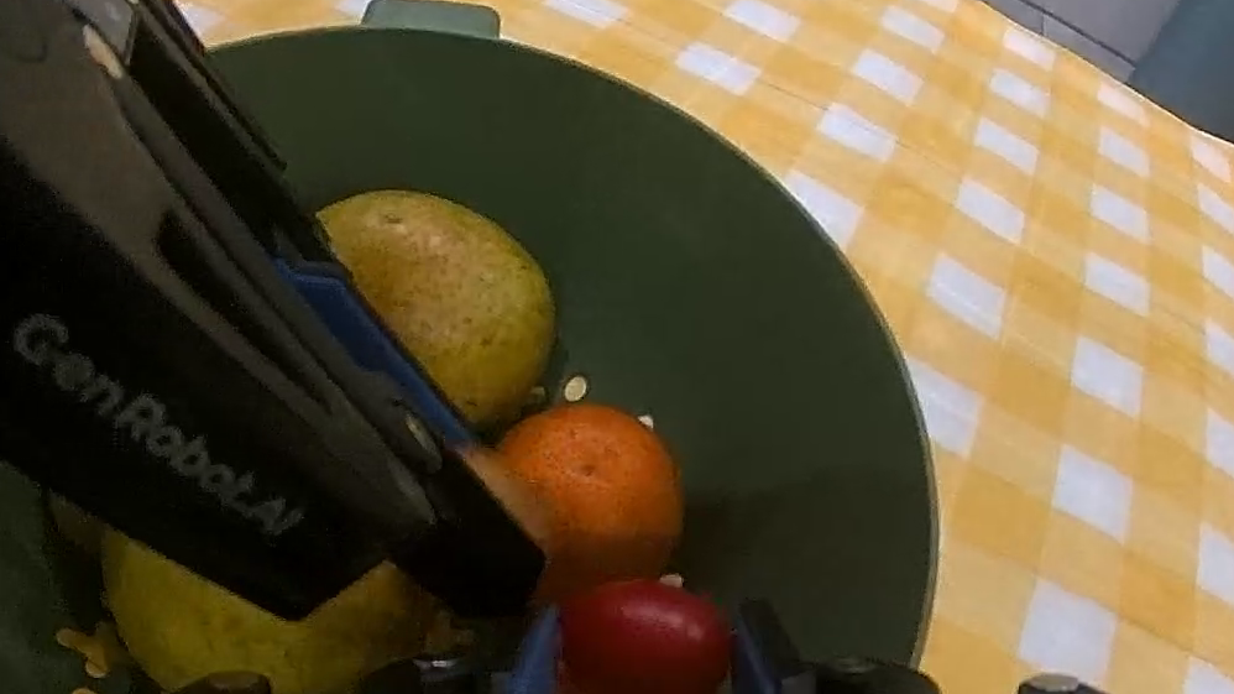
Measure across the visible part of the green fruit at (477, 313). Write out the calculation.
Actual size ≈ 5.5 cm
Edge pixels: (376, 192), (537, 384)
Size in the image = √((537 - 376)² + (384 - 192)²) = 251 px
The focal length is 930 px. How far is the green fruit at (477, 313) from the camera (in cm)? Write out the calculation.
Distance from the camera = focal length × actual size / size in the image = 930 × 5.5 / 251 = 20.4 cm
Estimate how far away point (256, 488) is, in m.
0.080
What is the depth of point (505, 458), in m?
0.197
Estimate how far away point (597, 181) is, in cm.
20.9
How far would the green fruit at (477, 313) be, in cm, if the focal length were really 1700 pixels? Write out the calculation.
Distance from the camera = focal length × actual size / size in the image = 1700 × 5.5 / 251 = 37.3 cm
